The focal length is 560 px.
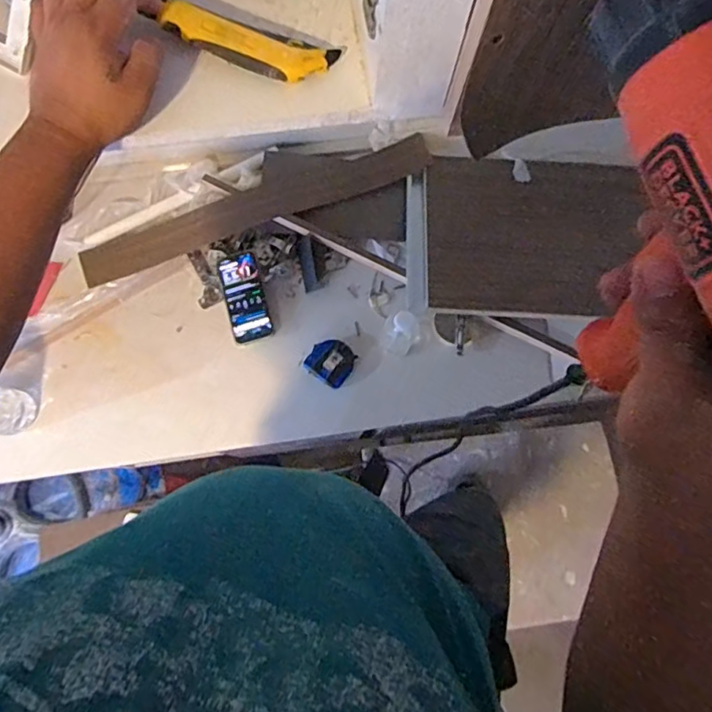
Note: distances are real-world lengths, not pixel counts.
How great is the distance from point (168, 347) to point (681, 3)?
95.8 centimetres

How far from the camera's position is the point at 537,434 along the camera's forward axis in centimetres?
137.7

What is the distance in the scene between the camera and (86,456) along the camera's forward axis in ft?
3.21

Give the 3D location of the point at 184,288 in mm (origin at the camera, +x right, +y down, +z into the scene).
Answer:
(-320, -128, 1033)

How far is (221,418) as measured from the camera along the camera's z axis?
102.3cm

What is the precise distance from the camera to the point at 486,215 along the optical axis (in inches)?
41.18

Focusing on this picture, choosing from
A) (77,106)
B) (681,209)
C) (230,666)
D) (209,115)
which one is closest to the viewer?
(681,209)

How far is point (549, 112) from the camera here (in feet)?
1.50

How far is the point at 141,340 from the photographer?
102.6 centimetres

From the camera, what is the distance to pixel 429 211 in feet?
3.47

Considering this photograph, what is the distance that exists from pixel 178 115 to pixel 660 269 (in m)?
0.39

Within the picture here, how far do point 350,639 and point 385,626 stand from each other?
0.03 metres

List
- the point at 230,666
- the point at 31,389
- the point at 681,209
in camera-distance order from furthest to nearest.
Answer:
the point at 31,389 → the point at 230,666 → the point at 681,209

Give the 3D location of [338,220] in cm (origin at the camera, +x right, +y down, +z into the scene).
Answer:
(-3.6, -26.6, 107.0)

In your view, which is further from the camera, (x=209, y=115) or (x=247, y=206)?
(x=247, y=206)

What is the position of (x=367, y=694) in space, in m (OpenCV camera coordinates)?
(0.004, 0.141, 0.252)

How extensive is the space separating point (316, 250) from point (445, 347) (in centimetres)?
29.9

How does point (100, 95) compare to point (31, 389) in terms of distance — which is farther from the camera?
point (31, 389)

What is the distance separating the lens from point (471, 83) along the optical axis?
40.2cm

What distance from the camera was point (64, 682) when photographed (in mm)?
224

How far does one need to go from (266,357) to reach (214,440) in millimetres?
173

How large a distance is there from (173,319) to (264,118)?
64.6cm

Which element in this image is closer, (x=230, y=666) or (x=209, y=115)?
(x=230, y=666)
